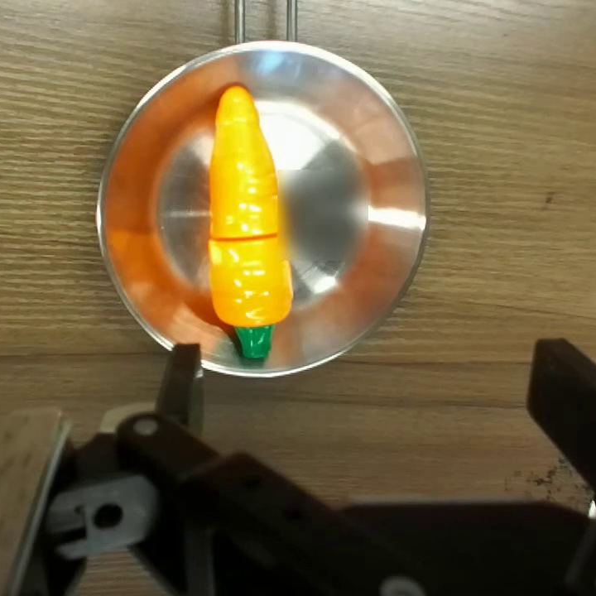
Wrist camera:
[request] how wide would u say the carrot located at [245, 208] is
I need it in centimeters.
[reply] 3.0
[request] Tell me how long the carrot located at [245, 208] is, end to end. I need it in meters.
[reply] 0.117
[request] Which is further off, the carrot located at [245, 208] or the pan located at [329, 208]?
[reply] pan
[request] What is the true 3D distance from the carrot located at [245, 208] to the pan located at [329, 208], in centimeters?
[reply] 5.3
